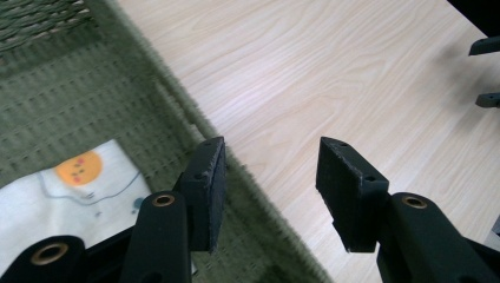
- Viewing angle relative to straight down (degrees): 22
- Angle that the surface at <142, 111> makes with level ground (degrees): 2
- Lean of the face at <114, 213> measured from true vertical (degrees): 79
